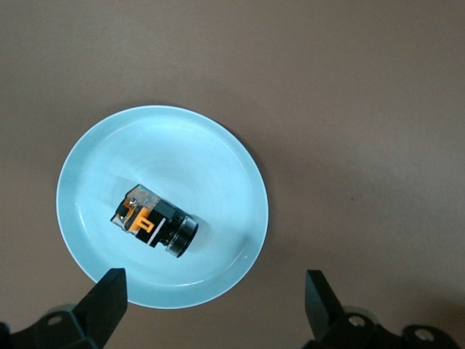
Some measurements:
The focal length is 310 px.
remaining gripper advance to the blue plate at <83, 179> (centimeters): 11
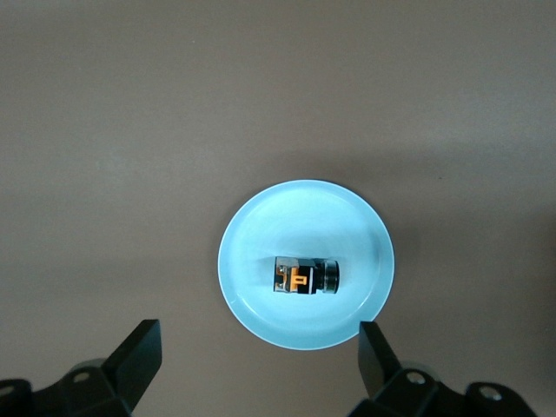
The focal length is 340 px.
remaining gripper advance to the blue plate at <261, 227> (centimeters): 20
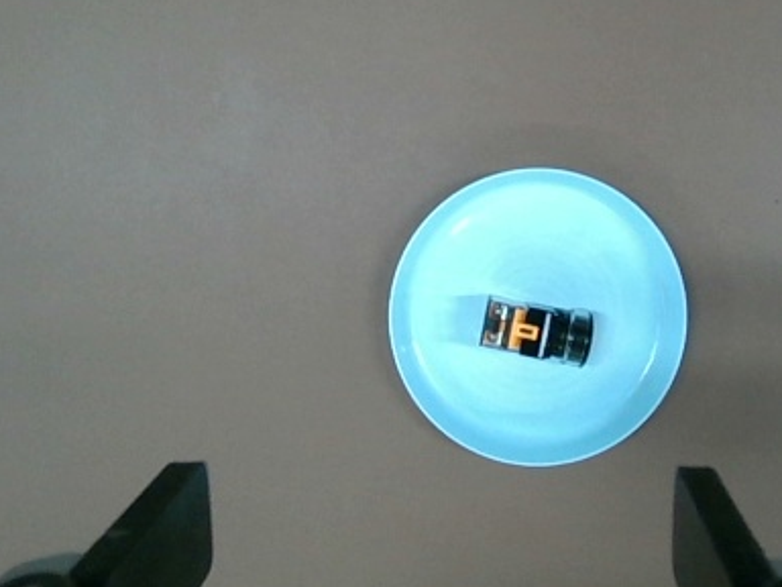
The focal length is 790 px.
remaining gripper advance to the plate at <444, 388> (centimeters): 33
